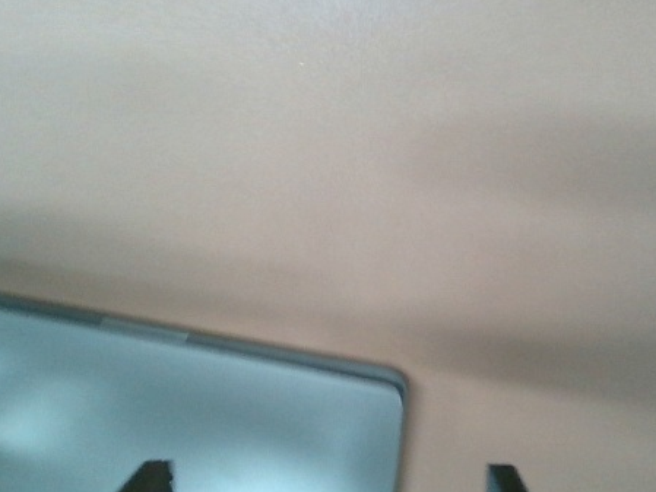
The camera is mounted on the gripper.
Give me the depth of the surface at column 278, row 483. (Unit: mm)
Estimated at 335 mm.
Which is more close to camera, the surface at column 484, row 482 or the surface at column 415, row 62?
The nearer one is the surface at column 415, row 62.
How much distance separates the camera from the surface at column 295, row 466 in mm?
It's 326 mm away.
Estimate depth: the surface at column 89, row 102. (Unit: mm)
The depth is 301 mm.
